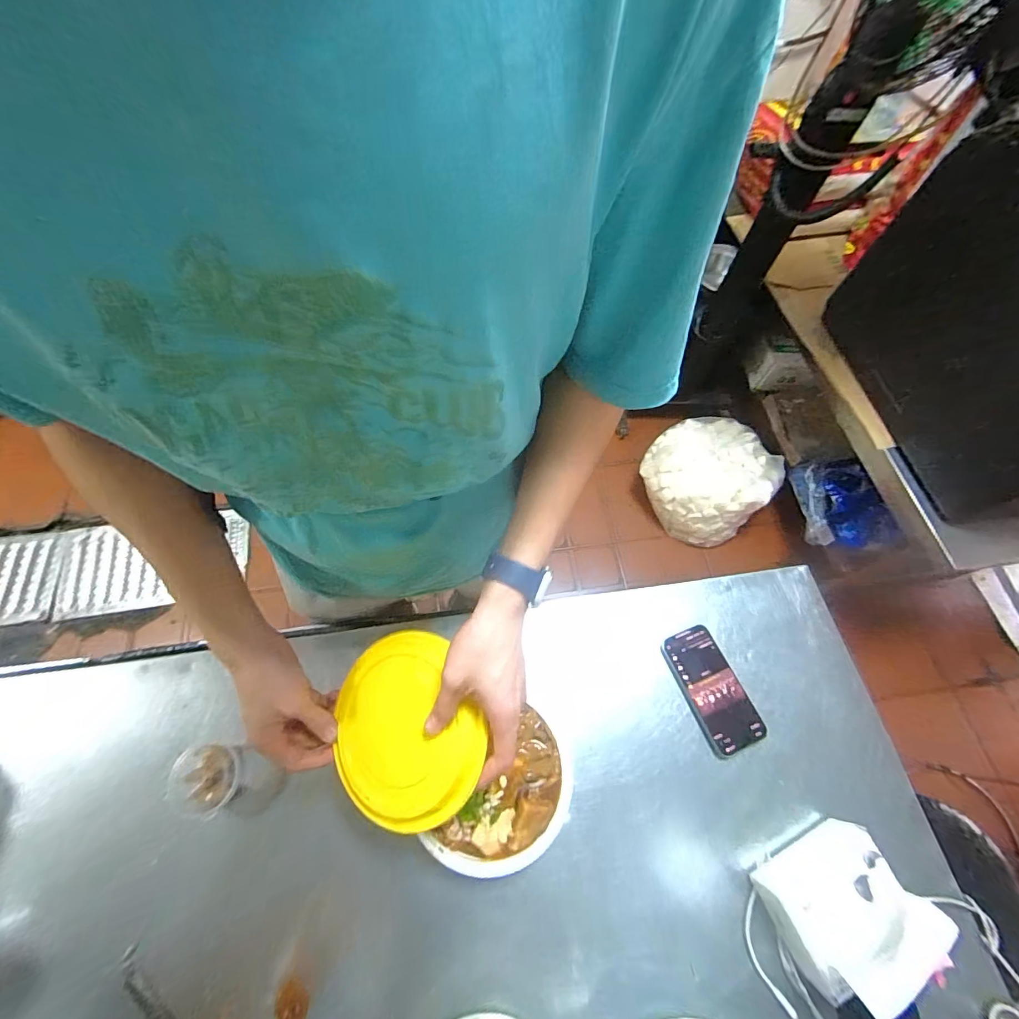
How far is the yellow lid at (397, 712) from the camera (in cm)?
40.3
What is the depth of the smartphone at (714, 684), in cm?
54.5
